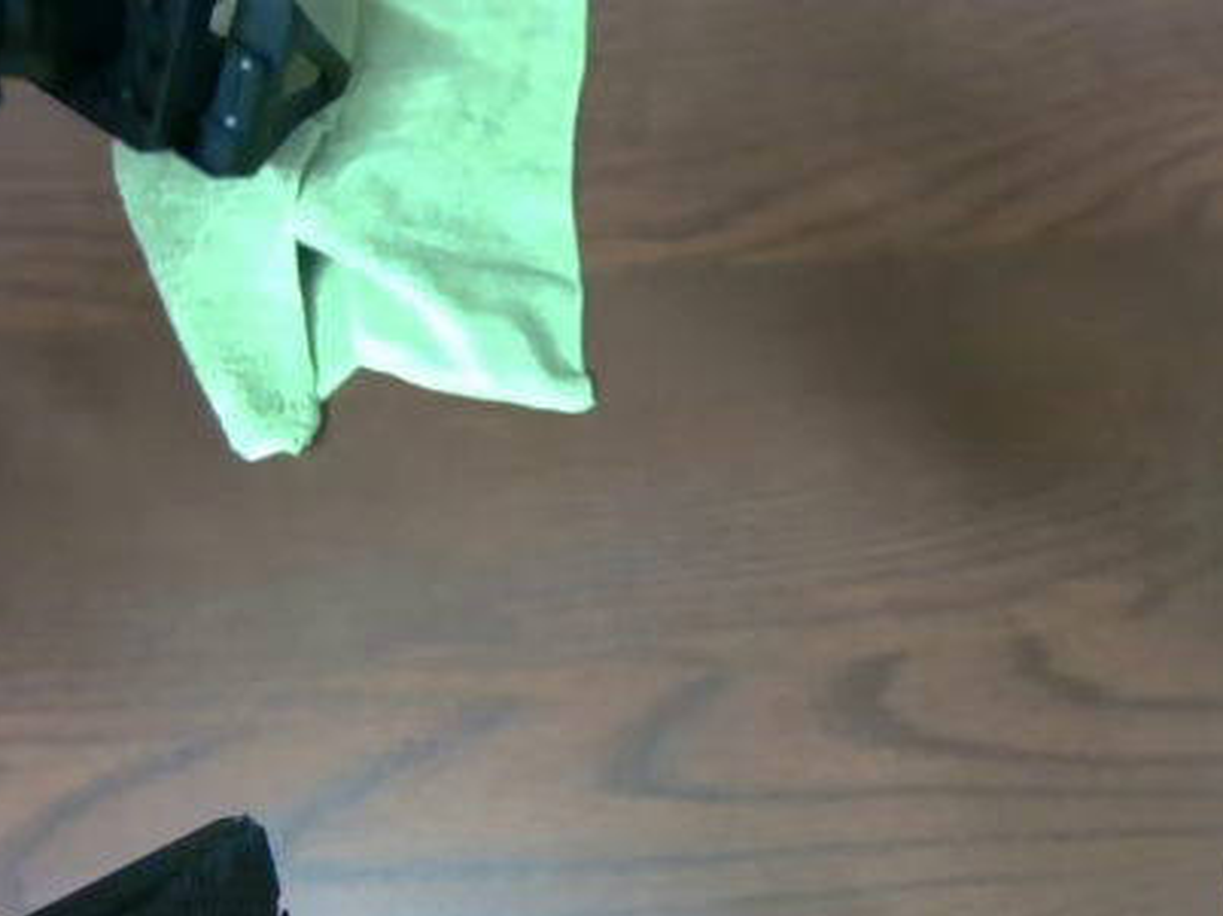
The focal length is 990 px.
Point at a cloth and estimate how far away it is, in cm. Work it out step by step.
Pixel: (378, 260)
Opposite edges: (136, 232), (574, 225)
Apparent span = sqrt((574 - 136)^2 + (232 - 225)^2) = 438 px
Physical span: about 18.0 cm
Distance = focal length * physical span / apparent span = 990 * 18.0 / 438 = 40.7 cm
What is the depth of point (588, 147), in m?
0.45
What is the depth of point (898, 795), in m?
0.39
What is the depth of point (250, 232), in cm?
40.3
